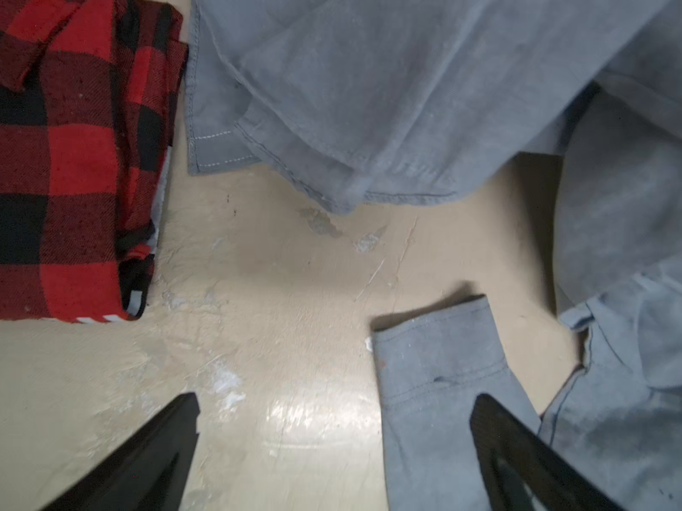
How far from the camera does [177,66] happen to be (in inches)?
7.53

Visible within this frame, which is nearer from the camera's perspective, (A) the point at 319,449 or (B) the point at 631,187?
(B) the point at 631,187

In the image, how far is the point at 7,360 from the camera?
0.600 ft

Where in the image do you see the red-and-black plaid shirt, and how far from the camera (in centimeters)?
(29, 177), 15.6 centimeters

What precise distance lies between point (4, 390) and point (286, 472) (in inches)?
7.57

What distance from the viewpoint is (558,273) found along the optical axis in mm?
202

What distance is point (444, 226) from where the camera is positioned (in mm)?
220

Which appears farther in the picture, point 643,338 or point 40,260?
point 643,338

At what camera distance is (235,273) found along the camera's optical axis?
0.202 meters

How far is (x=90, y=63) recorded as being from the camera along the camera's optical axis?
0.511 ft

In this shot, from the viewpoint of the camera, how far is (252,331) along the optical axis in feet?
0.664

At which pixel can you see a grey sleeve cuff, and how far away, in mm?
(432, 354), 211 mm

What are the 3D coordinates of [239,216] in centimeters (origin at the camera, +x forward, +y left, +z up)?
(20.4, 7.4, 2.6)

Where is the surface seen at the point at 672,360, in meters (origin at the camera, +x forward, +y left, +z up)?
(0.224, -0.247, -0.073)

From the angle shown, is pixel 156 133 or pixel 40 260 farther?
pixel 156 133

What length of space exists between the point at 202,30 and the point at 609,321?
1.171 ft

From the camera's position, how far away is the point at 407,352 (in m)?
0.209

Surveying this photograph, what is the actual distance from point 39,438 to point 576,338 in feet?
1.271

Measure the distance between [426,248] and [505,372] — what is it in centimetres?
10.6
